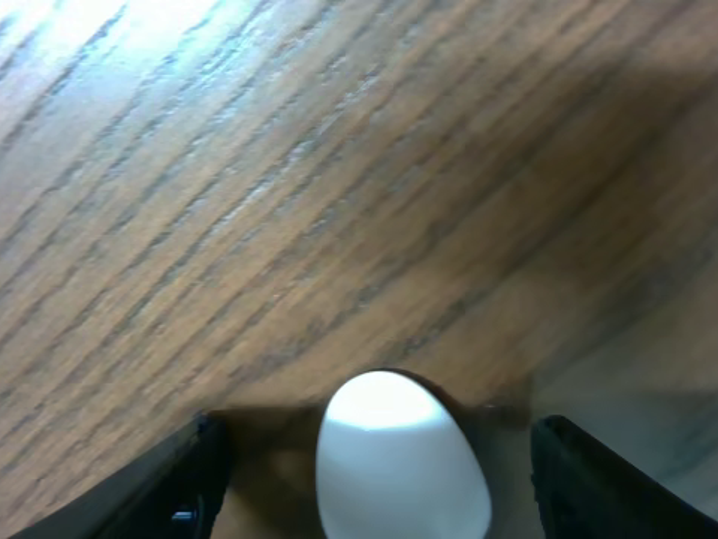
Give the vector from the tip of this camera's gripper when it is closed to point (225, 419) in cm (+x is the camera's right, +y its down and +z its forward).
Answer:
(-2.8, -0.4, 0.1)

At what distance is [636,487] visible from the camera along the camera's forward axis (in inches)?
2.51

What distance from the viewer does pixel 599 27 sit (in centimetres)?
7.3

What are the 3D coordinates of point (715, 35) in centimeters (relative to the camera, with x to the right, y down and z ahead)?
(5.6, -3.7, 7.4)

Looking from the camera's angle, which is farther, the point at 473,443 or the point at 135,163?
the point at 473,443

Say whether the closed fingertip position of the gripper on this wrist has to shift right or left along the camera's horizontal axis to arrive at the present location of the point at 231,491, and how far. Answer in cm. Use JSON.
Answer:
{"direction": "left", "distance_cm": 2.9}

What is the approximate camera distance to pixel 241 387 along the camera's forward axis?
9.4cm

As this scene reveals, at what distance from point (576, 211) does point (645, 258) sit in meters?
0.017

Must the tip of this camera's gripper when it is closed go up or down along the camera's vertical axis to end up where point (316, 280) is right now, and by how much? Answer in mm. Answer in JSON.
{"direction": "up", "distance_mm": 32}

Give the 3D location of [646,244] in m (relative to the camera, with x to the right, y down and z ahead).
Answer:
(0.053, -0.004, 0.087)

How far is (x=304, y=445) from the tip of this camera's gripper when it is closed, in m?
0.014

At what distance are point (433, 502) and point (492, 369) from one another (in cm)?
3.0

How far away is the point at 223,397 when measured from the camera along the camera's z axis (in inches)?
3.71

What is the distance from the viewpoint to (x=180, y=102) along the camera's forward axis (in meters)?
0.074

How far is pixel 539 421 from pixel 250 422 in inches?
2.24

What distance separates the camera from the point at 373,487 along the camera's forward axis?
95 millimetres

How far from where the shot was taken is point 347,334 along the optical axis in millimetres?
91

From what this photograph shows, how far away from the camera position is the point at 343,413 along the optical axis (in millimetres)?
94

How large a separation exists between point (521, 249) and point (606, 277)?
18mm

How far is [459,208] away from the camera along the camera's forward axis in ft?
0.270

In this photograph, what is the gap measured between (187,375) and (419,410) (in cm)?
4.5

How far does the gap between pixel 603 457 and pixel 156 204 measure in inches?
3.19

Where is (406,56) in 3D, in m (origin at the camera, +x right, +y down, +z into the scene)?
(0.007, -0.032, 0.073)

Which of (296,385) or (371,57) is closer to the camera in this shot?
(371,57)

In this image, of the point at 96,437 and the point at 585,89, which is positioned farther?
the point at 96,437
